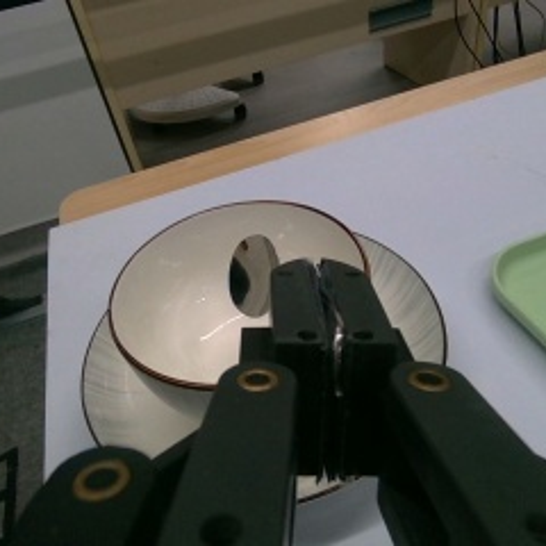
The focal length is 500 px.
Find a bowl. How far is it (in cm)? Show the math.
Location: (192, 290)
Opposite edges: (127, 355), (316, 209)
Apparent size = √((316 - 127)² + (355 - 209)²) = 239 px
Actual size ≈ 11.2 cm
Depth = focal length × actual size / apparent size = 500 × 11.2 / 239 = 23.4 cm
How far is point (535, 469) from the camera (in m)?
0.054
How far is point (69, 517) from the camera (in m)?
0.051
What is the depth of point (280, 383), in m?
0.073
